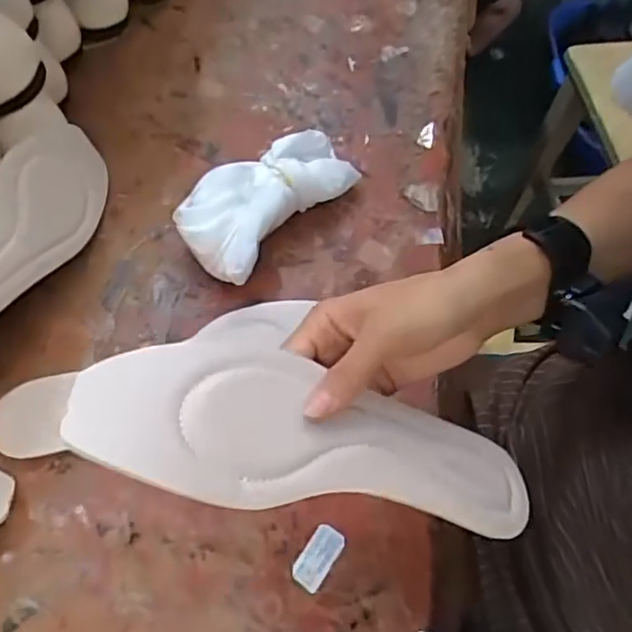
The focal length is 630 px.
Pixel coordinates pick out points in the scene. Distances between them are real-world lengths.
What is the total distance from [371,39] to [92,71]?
0.892 feet

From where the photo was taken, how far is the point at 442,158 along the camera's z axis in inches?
22.22

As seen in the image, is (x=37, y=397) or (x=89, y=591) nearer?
(x=89, y=591)

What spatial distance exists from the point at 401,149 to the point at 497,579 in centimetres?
35.7

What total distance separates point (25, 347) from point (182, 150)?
21.6 centimetres

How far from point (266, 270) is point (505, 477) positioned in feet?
0.793

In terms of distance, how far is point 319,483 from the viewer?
0.306m

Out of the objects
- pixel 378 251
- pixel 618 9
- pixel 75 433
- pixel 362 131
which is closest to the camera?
pixel 75 433

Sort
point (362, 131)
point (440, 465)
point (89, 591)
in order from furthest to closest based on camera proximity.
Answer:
point (362, 131)
point (89, 591)
point (440, 465)

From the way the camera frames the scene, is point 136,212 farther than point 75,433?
Yes

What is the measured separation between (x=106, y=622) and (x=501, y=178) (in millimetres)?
1241

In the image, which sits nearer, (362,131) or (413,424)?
(413,424)

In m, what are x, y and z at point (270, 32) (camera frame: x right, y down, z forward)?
(-0.047, -0.289, 0.645)

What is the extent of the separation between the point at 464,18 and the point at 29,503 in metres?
0.610

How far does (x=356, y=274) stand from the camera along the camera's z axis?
503 millimetres

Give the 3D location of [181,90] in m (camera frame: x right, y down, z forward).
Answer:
(-0.126, -0.210, 0.589)

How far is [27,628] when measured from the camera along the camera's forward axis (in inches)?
15.09

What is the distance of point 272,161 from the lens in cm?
49.7

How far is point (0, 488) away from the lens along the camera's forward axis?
0.409 metres

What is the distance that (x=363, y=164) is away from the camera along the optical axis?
555 mm

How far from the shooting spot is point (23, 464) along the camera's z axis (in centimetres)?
42.5

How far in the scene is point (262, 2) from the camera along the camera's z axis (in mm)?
656

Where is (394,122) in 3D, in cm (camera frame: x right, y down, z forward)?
(7.3, -17.8, 58.3)
